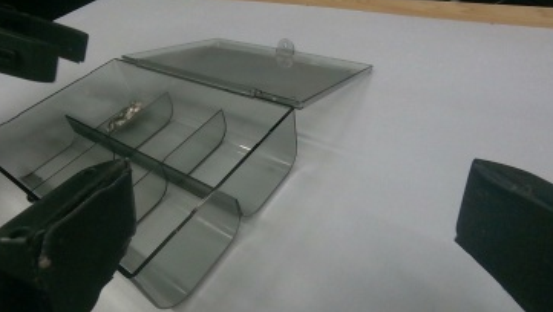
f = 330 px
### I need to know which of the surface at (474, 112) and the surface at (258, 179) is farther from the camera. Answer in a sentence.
That would be the surface at (474, 112).

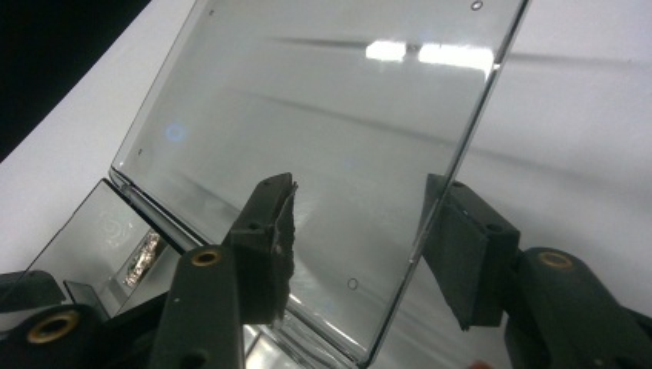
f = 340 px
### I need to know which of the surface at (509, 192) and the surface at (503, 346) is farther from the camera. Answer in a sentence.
That would be the surface at (509, 192).

